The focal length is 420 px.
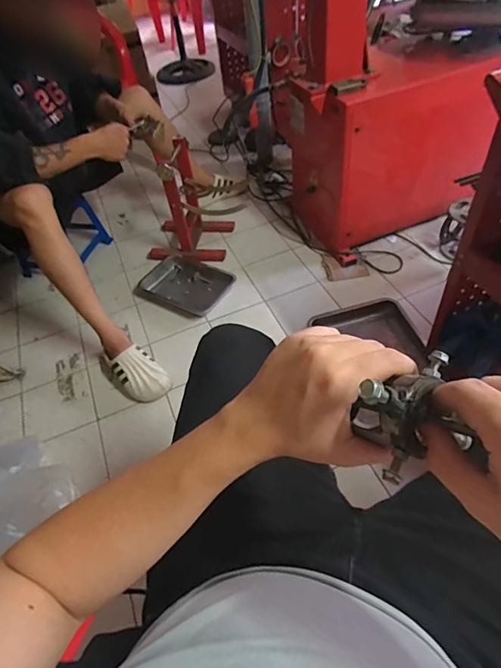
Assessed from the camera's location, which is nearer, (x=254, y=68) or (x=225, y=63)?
(x=254, y=68)

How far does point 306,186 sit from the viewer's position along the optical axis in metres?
1.432

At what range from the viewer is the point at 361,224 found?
5.272 ft

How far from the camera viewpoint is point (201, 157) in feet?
6.173

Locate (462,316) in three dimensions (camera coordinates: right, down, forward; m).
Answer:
(0.499, -0.040, 0.991)

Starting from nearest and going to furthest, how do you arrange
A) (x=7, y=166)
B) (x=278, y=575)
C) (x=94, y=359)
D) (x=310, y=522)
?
(x=278, y=575) < (x=310, y=522) < (x=7, y=166) < (x=94, y=359)

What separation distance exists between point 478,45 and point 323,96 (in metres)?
0.505

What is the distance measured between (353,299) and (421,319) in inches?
8.45

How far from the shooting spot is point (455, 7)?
1.082m

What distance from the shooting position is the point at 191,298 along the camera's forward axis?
140.2 cm

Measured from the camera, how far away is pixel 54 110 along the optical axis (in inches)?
45.88

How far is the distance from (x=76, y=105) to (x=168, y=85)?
1550 millimetres

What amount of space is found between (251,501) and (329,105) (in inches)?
41.08

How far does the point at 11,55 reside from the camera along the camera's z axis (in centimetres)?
102.1

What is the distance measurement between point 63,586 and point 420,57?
157.4 cm

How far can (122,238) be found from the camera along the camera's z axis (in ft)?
5.286

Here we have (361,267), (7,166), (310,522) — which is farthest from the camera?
(361,267)

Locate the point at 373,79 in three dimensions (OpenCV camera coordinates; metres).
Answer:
(0.335, -0.694, 1.143)

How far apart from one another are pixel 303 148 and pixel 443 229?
1.724 ft

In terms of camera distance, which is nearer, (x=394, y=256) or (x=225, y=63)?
(x=394, y=256)

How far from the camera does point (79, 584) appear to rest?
0.303 metres

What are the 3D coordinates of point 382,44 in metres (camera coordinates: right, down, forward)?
(0.424, -0.930, 1.349)

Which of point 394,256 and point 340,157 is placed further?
point 394,256
